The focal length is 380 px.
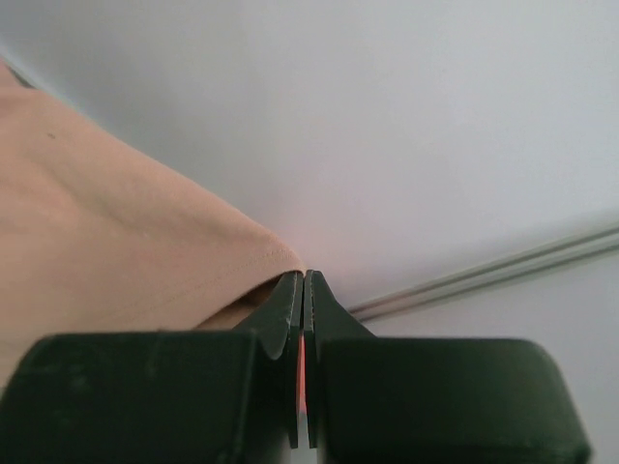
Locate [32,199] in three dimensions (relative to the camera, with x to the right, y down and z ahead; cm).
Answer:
(-16.4, -1.9, 22.1)

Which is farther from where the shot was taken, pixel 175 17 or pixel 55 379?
pixel 175 17

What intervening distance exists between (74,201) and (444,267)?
54.5cm

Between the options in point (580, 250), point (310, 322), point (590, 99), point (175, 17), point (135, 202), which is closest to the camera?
point (310, 322)

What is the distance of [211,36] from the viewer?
46.1 cm

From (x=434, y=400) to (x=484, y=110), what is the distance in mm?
478

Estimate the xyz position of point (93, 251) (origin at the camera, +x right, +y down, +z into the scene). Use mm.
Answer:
(-127, 12, 219)

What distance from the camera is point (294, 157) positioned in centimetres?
55.2

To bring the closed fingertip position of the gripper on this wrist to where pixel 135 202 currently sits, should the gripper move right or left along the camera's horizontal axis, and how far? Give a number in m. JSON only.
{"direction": "left", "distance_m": 0.101}

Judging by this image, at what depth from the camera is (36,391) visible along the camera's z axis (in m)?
0.03

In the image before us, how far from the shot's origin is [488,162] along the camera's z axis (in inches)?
18.97

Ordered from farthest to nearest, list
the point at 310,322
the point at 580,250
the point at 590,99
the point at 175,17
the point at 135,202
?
the point at 580,250, the point at 175,17, the point at 590,99, the point at 135,202, the point at 310,322

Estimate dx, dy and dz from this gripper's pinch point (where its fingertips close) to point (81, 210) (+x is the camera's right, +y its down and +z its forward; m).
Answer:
(-0.134, -0.031, 0.075)

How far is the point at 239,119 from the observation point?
1.743 feet

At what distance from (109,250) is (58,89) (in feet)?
1.63

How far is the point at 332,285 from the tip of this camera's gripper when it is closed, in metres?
0.60

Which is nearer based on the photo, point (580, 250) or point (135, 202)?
point (135, 202)

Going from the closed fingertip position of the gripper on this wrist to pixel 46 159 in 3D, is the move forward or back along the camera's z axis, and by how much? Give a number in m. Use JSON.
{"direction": "forward", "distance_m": 0.077}

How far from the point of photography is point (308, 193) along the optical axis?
0.59 m

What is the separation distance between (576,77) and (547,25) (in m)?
0.07

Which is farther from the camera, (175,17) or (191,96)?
(191,96)

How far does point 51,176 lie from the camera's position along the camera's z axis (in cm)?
22.5

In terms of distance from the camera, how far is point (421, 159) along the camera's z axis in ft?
1.65

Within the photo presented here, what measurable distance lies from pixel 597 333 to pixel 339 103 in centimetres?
41.5

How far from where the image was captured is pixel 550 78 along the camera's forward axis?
40.1 cm

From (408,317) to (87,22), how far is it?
25.94 inches

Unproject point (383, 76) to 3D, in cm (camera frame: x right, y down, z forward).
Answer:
(8.5, -18.2, 44.3)
